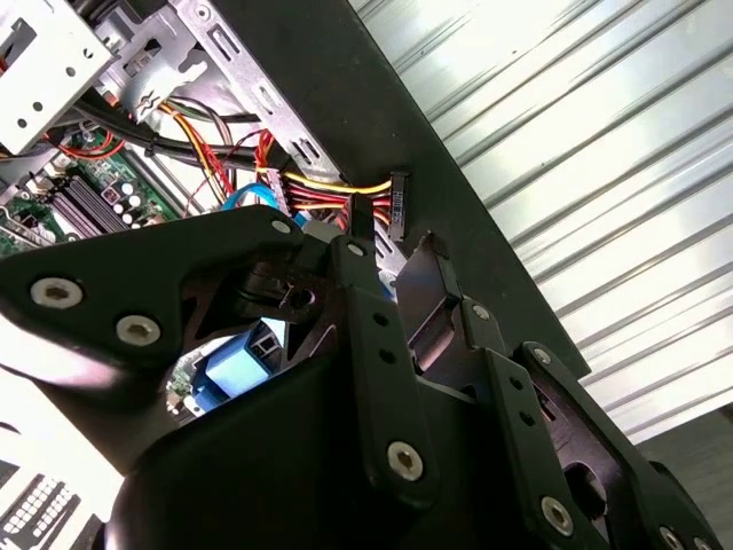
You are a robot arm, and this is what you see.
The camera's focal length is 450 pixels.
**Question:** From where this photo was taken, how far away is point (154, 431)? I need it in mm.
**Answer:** 69

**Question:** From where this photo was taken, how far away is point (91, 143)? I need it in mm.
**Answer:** 315

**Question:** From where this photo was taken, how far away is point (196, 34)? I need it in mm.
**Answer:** 151

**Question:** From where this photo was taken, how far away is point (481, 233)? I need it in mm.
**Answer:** 172

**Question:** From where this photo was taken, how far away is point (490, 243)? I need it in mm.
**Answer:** 174

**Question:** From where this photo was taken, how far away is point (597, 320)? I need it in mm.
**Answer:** 383

